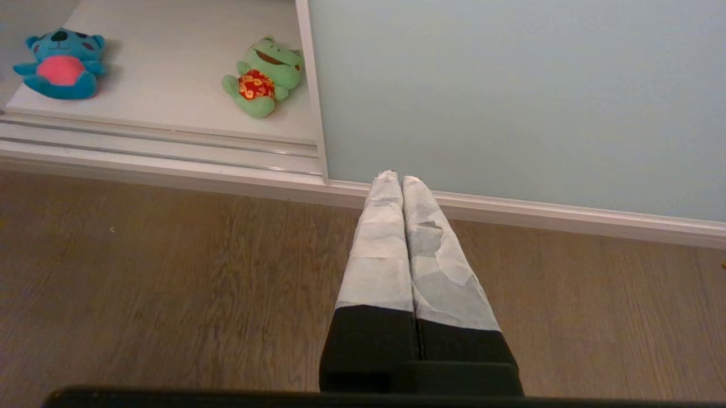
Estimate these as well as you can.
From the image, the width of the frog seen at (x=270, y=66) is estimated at 156 mm.
